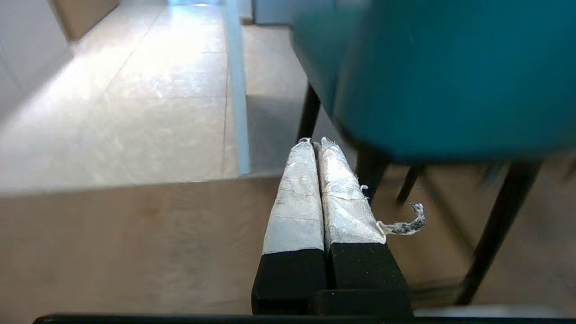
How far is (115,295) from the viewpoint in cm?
74.7

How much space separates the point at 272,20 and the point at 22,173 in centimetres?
195.1

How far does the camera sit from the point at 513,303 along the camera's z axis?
79.3 cm

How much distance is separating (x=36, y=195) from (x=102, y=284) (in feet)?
1.51

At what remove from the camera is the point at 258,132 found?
1.29 metres

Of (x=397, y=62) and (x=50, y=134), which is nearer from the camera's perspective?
(x=397, y=62)

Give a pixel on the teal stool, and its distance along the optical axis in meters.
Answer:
(446, 77), 0.264 meters

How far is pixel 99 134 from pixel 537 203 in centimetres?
173.1

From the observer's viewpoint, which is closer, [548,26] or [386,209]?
[548,26]

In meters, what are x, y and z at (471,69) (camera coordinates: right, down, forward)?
(0.162, -0.086, 0.257)

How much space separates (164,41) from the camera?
200.4 cm

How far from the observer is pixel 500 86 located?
26.8 centimetres

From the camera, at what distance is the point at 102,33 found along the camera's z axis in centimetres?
207.1

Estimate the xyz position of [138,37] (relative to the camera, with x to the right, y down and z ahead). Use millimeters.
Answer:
(-1051, -907, 2035)

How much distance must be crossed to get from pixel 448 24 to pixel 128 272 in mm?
893

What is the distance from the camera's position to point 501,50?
24.3 cm

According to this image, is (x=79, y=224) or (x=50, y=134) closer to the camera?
(x=79, y=224)

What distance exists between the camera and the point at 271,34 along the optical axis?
2.19 meters
